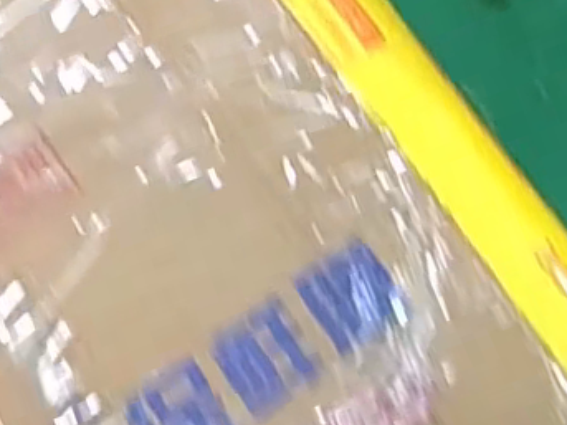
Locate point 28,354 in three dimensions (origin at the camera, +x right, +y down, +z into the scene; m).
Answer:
(-0.092, 0.052, 0.338)

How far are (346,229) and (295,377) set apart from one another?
0.059 meters

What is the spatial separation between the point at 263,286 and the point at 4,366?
100mm

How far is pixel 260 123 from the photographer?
371 mm

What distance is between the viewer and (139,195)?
0.360 meters

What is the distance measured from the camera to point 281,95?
0.373m

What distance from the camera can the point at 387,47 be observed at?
0.503 m

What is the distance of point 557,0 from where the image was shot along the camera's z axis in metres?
0.618

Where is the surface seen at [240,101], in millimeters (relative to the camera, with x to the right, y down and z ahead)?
(-17, -43, 371)

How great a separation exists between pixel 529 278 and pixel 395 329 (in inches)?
5.73

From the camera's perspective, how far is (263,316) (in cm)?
35.8

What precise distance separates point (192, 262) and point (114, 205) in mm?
36

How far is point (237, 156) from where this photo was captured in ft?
1.206

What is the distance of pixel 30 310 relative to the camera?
1.121 ft

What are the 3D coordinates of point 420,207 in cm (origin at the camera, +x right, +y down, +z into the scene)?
(5.0, -0.2, 37.2)

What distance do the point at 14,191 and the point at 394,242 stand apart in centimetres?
14.3

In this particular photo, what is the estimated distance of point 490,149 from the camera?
51.5 cm
